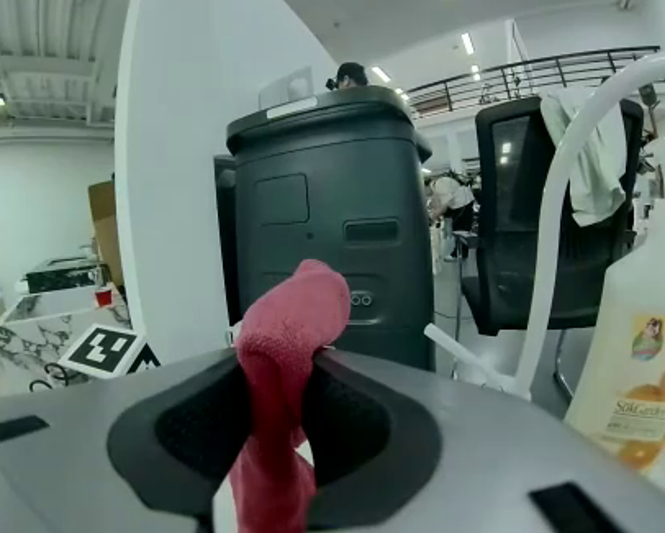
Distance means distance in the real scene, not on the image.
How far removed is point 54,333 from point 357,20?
5.96 metres

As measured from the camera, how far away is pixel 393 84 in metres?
5.00

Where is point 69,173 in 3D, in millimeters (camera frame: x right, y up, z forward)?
(-3769, 1243, 2178)

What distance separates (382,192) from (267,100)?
1.86 m

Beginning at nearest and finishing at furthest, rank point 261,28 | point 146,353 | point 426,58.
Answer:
1. point 146,353
2. point 261,28
3. point 426,58

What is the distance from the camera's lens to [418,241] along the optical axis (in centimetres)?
59.7

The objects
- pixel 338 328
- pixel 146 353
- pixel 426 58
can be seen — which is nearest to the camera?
pixel 338 328

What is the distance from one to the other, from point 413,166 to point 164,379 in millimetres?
639

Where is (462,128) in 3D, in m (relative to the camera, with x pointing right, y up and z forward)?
(2.659, 2.546, 4.295)

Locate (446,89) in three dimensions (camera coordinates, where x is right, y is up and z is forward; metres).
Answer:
(2.669, 3.677, 4.531)

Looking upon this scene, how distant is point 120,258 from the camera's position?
133.0 cm

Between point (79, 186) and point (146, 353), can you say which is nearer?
point (146, 353)

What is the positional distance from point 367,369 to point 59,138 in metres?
4.65

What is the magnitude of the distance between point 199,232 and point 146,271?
175 mm

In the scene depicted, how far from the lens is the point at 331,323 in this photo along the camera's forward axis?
0.363 feet

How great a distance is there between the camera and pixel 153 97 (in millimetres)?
429

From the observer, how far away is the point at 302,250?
0.63m

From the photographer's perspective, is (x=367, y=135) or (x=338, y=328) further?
(x=367, y=135)

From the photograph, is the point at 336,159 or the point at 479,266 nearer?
the point at 336,159

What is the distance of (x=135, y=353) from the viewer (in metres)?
0.18

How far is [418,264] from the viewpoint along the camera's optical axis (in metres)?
0.60

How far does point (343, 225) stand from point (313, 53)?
10.236ft

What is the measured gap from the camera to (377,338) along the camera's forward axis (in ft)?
2.06
